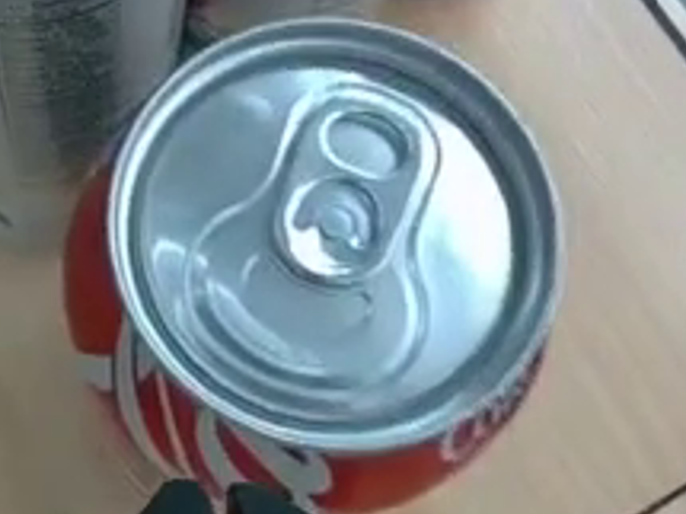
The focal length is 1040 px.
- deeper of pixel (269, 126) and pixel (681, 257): pixel (681, 257)
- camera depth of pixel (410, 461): 12.5cm
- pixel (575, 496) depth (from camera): 25.1cm
